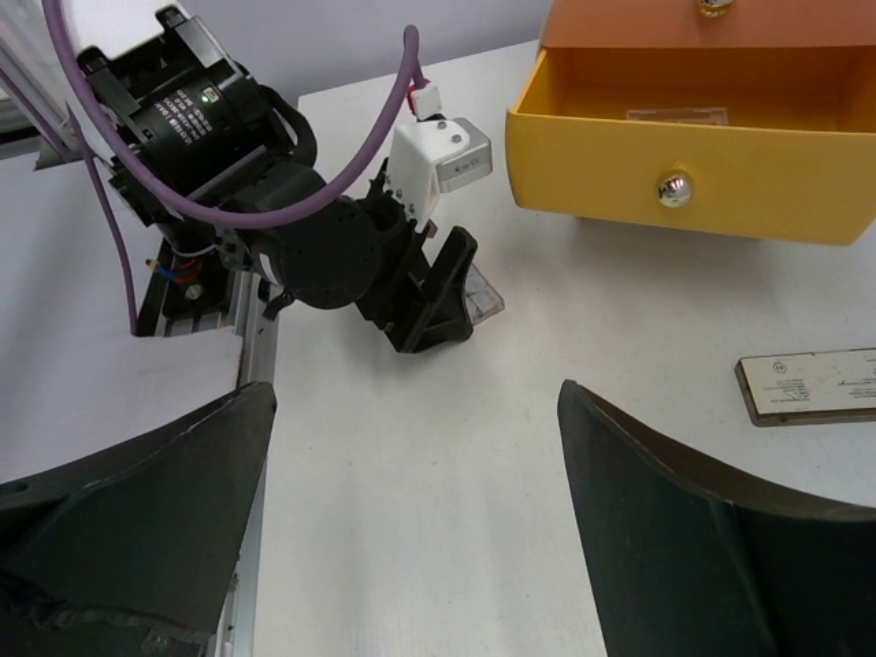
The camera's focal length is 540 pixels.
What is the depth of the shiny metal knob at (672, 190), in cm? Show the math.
Actual span ≈ 2.0 cm
Opposite edges: (657, 190), (691, 190)
Apparent span = 691 - 657 = 34 px
Depth = focal length * actual span / apparent span = 540 * 2.0 / 34 = 31.8 cm
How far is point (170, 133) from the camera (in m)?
0.27
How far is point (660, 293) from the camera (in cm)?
45.1
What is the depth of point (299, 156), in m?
0.30
